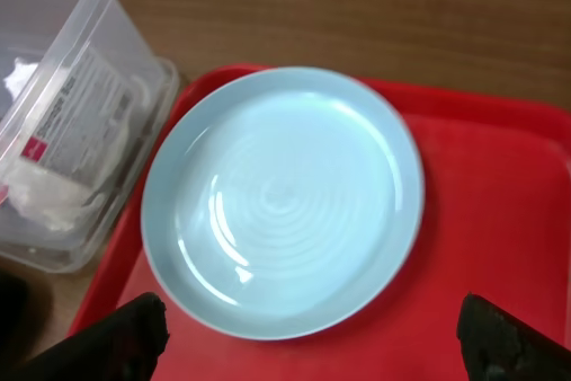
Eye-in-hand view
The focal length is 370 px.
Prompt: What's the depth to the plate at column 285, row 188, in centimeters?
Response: Close to 25.6 cm.

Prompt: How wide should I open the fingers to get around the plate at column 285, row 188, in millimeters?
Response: Somewhere near 187 mm.

